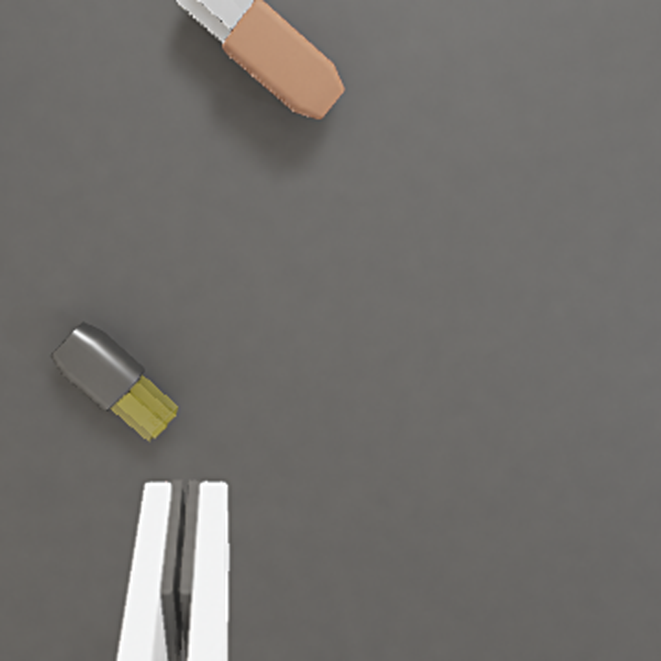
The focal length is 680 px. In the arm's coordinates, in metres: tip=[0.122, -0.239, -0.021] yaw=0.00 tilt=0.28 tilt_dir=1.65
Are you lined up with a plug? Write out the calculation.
Plug: at (112, 380)
Spot straight below the gripper: (212, 376)
Offset right in the picture ≈ -0.026 m
Offset up in the picture ≈ 0.003 m
Picture right, in the arm's axes = (cos(yaw), sin(yaw)) = (cos(0.00), sin(0.00)) = (1.000, 0.000)
Picture up, in the arm's axes = (-sin(yaw), cos(yaw)) = (0.000, 1.000)
Move = offset right × picture right + offset up × picture up = -0.026 × (1.000, 0.000) + 0.003 × (0.000, 1.000) = (-0.026, 0.003) m
New position = tip + move = (0.122, -0.239) + (-0.026, 0.003) = (0.096, -0.236) m
Length of the move = √((-0.026)² + 0.003²) = 0.026 m
Lined up (within 0.02 m)? 0.026 ≥ 0.02, so no
